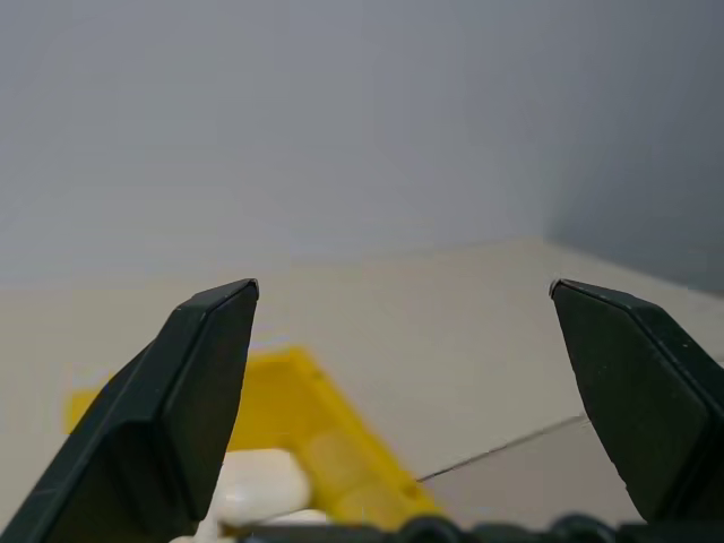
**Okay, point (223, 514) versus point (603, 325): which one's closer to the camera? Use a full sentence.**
Measured from the camera, the closer of point (223, 514) and point (603, 325) is point (603, 325).

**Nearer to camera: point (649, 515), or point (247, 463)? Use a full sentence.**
Weighing point (649, 515) against point (247, 463) for camera distance, the nearer is point (649, 515).

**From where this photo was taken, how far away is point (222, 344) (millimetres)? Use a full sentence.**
Measured from the camera, point (222, 344) is 77 mm away.

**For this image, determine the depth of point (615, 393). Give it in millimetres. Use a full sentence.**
The distance from the camera to point (615, 393) is 78 mm.

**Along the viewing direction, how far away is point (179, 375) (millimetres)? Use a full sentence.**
By my estimate, point (179, 375) is 63 mm from the camera.

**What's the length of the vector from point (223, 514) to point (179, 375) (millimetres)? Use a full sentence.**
Taking depth into account, point (223, 514) and point (179, 375) are 171 mm apart.

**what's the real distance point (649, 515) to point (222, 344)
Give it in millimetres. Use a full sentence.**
The straight-line distance between point (649, 515) and point (222, 344) is 74 mm.

